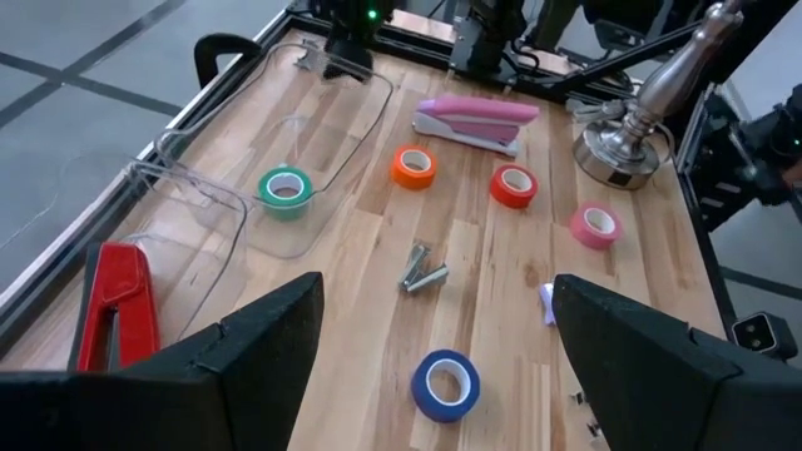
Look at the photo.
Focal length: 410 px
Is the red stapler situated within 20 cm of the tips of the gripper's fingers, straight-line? no
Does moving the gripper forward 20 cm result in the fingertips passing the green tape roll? no
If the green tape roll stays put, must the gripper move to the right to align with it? no
